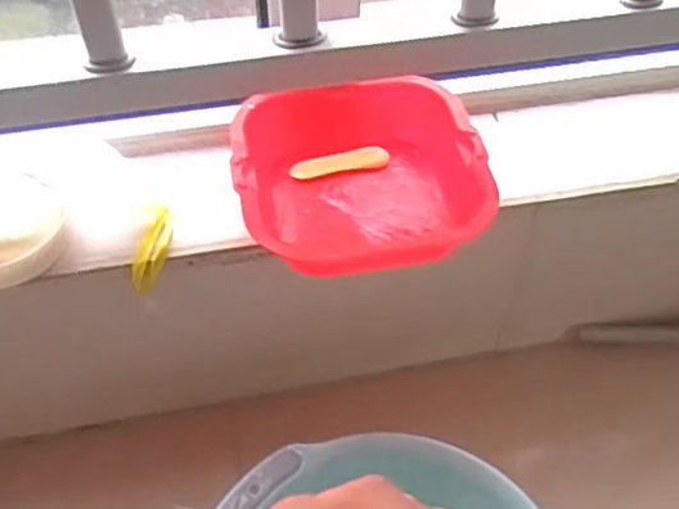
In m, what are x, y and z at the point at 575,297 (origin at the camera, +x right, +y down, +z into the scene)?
(0.235, 0.043, 0.755)

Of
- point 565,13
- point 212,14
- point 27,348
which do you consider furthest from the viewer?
point 27,348

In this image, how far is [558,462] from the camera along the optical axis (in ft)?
2.53

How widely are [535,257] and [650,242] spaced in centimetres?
12.1

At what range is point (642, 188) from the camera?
2.120 ft

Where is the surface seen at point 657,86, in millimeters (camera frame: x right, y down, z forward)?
(310, -164, 736)

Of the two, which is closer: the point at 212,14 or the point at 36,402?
the point at 212,14

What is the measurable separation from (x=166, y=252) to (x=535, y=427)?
43.3cm

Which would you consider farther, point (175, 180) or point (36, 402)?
point (36, 402)

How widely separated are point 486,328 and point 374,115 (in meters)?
0.25

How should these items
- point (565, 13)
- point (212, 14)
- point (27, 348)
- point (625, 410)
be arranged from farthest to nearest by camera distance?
1. point (625, 410)
2. point (27, 348)
3. point (212, 14)
4. point (565, 13)

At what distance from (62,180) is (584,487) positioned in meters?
0.56

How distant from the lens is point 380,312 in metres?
0.71

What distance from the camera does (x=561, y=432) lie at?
0.78 meters

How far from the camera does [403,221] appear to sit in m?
0.60

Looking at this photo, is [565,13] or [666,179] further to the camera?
[666,179]

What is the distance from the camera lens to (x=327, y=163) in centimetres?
63.4

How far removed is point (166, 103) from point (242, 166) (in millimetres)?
70

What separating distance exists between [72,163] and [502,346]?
446 mm

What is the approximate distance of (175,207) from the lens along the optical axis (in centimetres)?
63.4

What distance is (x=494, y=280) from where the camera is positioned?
2.333 ft

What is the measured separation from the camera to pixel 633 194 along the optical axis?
2.133 feet

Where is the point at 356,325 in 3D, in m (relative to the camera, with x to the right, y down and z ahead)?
(0.016, 0.066, 0.708)
